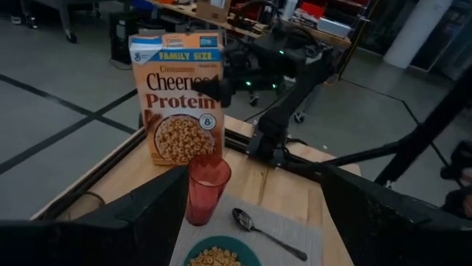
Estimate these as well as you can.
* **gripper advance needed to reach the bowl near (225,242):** 27.8 centimetres
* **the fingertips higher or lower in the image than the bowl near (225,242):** higher
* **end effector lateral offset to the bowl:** left by 3.6 centimetres
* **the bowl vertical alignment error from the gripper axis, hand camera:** down by 30.8 centimetres
